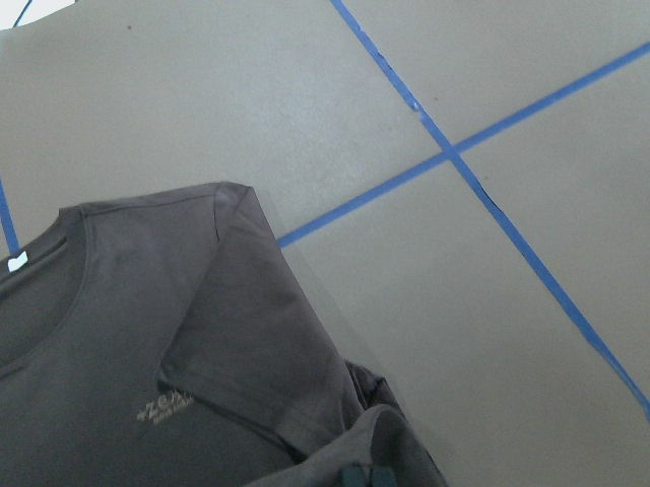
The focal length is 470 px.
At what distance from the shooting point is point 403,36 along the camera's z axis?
0.490 metres

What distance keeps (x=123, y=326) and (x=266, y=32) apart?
337 mm

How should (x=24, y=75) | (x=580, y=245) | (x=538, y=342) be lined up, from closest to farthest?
1. (x=538, y=342)
2. (x=580, y=245)
3. (x=24, y=75)

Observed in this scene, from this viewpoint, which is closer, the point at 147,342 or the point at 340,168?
the point at 147,342

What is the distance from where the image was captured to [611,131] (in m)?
0.425

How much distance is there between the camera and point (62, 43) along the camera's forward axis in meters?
0.534

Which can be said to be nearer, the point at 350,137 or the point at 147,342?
the point at 147,342

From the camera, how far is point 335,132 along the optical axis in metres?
0.453

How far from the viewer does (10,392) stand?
38.5cm

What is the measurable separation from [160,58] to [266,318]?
318 mm

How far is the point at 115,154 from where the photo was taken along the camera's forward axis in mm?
468

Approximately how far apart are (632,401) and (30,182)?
55.8 centimetres

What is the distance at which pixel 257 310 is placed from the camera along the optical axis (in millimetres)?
391

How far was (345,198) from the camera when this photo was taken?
0.425 meters

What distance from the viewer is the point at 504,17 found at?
48.6cm

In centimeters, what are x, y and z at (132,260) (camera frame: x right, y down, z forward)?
(-17.4, 1.6, 42.1)

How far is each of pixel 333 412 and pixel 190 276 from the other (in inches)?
6.60

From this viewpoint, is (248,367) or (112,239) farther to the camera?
(112,239)

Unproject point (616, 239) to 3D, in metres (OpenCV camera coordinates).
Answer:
(0.239, -0.002, 0.386)

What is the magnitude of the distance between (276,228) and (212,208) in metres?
0.065

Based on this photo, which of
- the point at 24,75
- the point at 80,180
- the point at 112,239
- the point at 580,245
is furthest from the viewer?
the point at 24,75

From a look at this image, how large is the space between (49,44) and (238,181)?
0.303 metres

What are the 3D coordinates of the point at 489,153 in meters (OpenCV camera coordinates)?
(0.148, -0.080, 0.428)
